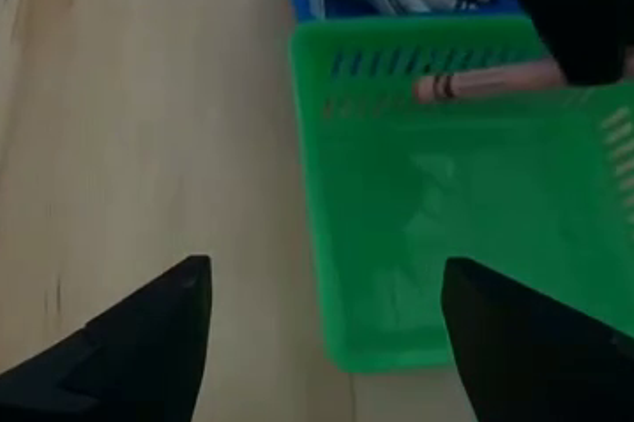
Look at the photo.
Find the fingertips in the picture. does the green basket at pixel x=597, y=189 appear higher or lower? In the picture, the green basket at pixel x=597, y=189 appears higher than the fingertips.
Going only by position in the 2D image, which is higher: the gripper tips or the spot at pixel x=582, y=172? In the 2D image, the spot at pixel x=582, y=172 appears higher than the gripper tips.
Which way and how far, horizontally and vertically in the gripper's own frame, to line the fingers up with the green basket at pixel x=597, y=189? Move 0.122 metres right and 0.027 metres down.
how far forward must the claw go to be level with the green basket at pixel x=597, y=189 0.128 metres forward.
